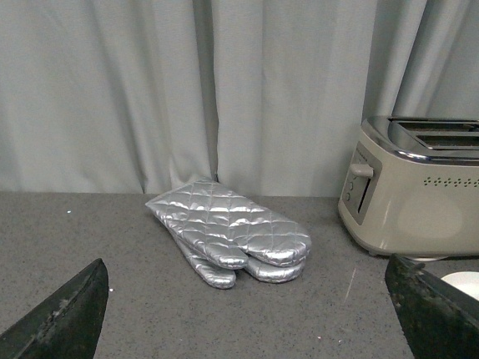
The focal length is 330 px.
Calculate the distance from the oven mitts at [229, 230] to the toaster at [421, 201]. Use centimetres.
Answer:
Somewhere around 28.1 centimetres.
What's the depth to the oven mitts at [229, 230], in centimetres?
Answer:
54.5 centimetres or so.
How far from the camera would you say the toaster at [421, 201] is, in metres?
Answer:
I'd estimate 0.464 metres.
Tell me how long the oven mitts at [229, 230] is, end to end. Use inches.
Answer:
11.1 inches end to end.
